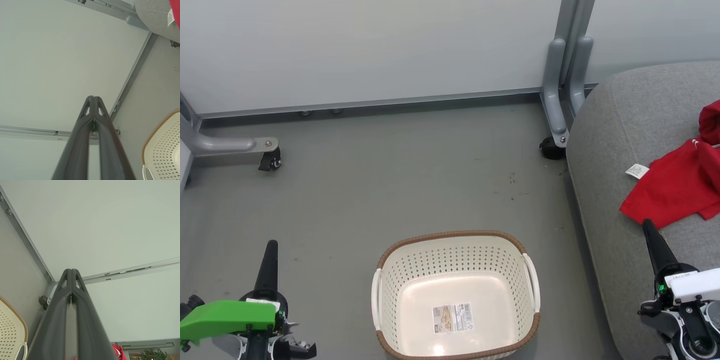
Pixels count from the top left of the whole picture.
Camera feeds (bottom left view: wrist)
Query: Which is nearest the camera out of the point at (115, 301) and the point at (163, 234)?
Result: point at (163, 234)
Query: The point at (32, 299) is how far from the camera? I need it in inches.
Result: 29.3
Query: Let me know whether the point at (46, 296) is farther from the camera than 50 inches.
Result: no
